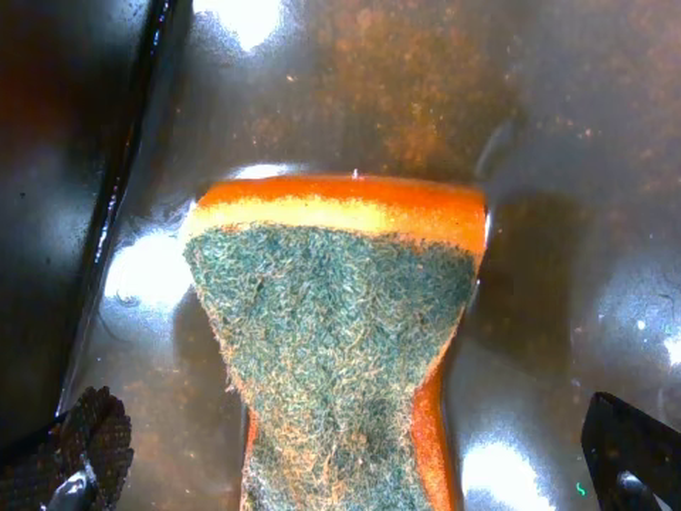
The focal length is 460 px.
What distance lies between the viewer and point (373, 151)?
10.2 centimetres

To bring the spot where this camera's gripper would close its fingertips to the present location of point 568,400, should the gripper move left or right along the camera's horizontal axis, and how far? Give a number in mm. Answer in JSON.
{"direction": "right", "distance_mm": 53}

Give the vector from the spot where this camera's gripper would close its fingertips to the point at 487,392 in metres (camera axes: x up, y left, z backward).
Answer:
(-0.001, -0.034, -0.020)

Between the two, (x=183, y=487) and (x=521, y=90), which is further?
(x=183, y=487)

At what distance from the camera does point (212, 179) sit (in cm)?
11.2

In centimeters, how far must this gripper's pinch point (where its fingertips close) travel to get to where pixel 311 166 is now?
5.6

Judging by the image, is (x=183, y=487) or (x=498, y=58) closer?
(x=498, y=58)

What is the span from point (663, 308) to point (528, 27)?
6.7 centimetres

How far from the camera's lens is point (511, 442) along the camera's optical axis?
0.118 metres

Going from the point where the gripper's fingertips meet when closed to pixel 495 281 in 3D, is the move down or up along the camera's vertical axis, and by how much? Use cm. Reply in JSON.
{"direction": "up", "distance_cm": 2.8}

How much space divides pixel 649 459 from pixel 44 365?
14.3cm

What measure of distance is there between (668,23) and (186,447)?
159mm

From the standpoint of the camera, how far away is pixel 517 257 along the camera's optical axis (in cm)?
10.3

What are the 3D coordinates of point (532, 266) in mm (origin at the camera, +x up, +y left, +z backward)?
(-2, -44, -103)

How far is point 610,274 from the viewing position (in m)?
0.099

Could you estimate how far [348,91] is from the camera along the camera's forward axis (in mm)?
99

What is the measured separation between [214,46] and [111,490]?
0.095m

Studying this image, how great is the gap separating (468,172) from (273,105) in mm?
46

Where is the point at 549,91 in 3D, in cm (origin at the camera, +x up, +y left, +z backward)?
(3.3, -4.2, -9.1)

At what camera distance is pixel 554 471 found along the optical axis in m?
0.118

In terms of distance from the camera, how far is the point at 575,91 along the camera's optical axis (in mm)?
89

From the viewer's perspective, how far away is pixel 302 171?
0.349 feet

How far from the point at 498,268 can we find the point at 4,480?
0.096 metres

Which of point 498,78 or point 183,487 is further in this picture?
point 183,487

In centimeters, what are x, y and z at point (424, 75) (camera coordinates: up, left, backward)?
(3.7, -1.8, -9.5)
